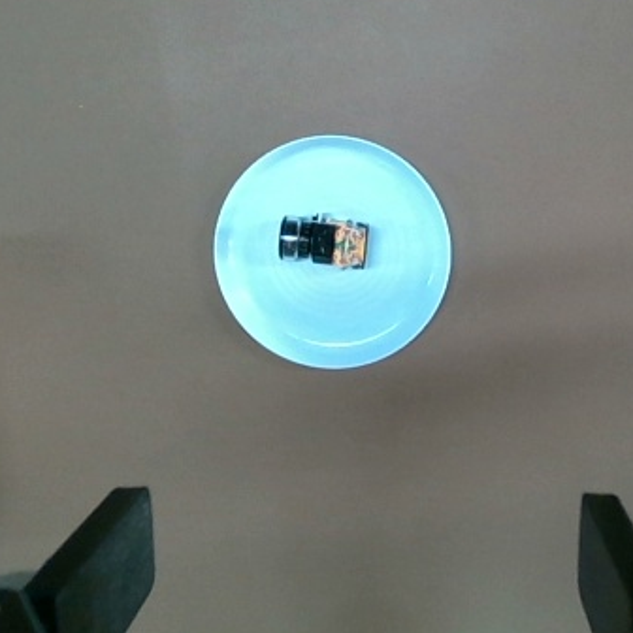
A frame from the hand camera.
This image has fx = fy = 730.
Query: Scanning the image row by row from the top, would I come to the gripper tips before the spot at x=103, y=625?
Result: Yes.
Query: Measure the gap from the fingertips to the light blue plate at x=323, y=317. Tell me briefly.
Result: approx 43.1 cm
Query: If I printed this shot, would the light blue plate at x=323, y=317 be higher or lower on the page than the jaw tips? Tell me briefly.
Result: The light blue plate at x=323, y=317 is higher in the shot.
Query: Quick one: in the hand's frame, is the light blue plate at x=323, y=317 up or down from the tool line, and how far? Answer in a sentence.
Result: Move 4.7 cm down.
